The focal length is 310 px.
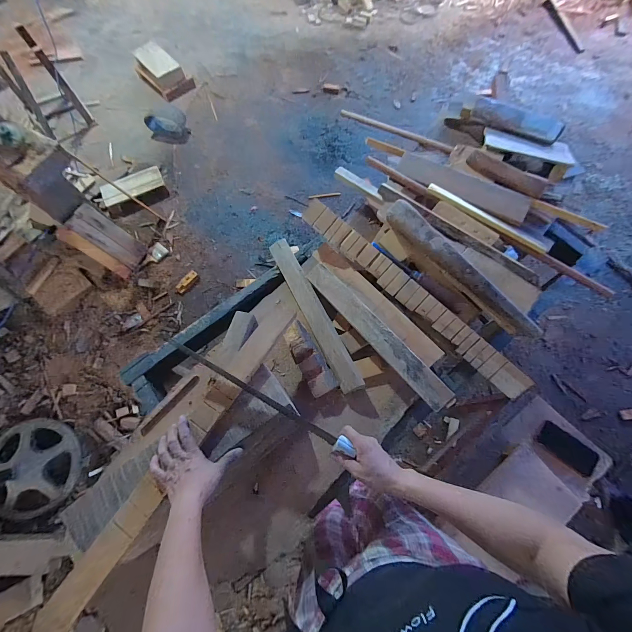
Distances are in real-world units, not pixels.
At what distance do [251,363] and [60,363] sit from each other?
4.270 ft

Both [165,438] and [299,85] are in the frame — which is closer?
[165,438]

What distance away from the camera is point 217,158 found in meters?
1.839

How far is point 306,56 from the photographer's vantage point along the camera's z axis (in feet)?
7.050

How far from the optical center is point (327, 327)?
705 millimetres

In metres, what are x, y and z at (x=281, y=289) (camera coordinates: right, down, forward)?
(-0.086, -0.066, 0.775)

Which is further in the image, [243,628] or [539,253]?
[243,628]

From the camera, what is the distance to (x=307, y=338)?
713mm

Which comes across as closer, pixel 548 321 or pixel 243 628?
pixel 243 628

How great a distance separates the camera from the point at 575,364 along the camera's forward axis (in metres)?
1.342

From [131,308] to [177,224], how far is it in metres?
0.507

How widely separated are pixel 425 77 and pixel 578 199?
48.33 inches

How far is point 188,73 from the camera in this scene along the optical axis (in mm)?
2081

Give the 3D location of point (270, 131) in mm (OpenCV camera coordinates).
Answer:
(-285, -1152, 1933)

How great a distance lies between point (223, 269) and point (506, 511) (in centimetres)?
142.7

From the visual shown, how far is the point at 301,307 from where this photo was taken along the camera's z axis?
73.8 centimetres

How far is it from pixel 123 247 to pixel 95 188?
48.8 centimetres

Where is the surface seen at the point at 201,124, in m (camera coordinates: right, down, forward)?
(-0.710, -1.188, 1.917)

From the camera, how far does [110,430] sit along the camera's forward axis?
1314 mm

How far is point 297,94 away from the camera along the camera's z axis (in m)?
2.034

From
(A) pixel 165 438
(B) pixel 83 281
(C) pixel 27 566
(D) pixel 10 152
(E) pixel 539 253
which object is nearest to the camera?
(A) pixel 165 438

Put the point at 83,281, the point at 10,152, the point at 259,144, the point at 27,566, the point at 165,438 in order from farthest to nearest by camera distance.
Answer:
the point at 259,144 → the point at 83,281 → the point at 27,566 → the point at 10,152 → the point at 165,438

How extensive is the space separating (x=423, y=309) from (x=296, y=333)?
0.293m
